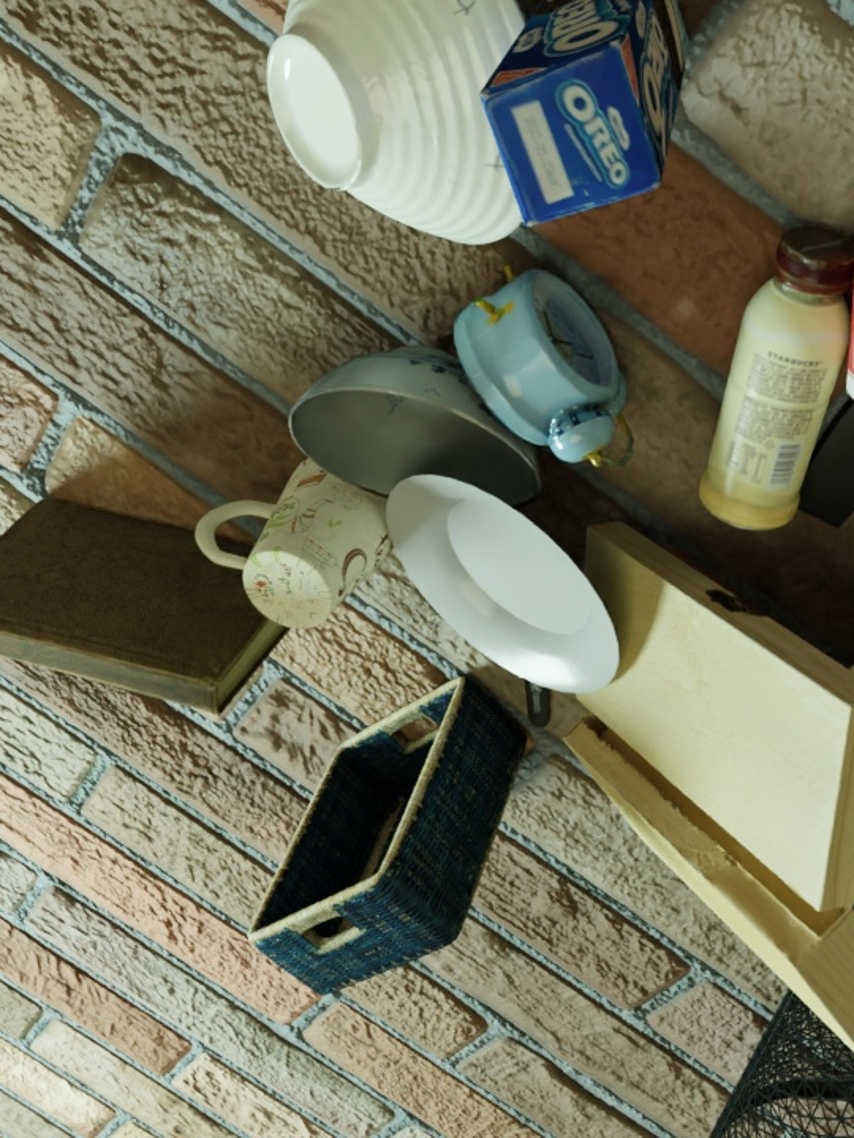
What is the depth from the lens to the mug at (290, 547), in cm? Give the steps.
Edges: (383, 497), (264, 616)
Physical size across the view ~ 10.6 cm
Apparent size = sqrt((383 - 264)**2 + (616 - 497)**2) = 168 px
Focal length ~ 1450 px
Depth = focal length * physical size / apparent size = 1450 * 10.6 / 168 = 91.5 cm
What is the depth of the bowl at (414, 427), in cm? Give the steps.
Edges: (289, 431), (535, 454)
Physical size across the view ~ 14.2 cm
Apparent size = sqrt((535 - 289)**2 + (454 - 431)**2) = 247 px
Depth = focal length * physical size / apparent size = 1450 * 14.2 / 247 = 83.4 cm
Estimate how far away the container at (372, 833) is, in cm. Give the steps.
Edges: (476, 682), (320, 993)
Physical size across the view ~ 23.5 cm
Apparent size = sqrt((476 - 320)**2 + (993 - 682)**2) = 348 px
Depth = focal length * physical size / apparent size = 1450 * 23.5 / 348 = 97.9 cm
